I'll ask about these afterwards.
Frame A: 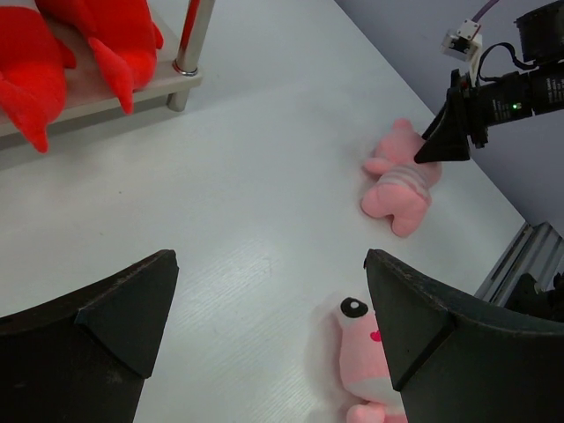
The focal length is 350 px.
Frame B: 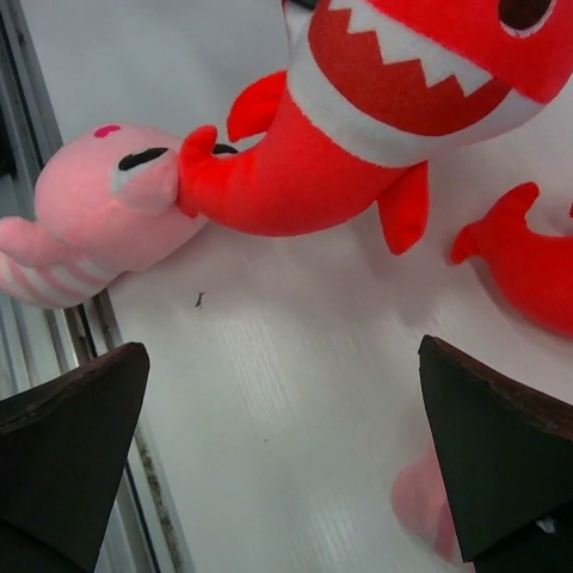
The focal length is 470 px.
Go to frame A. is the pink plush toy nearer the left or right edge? Right.
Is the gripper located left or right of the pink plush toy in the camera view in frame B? Right.
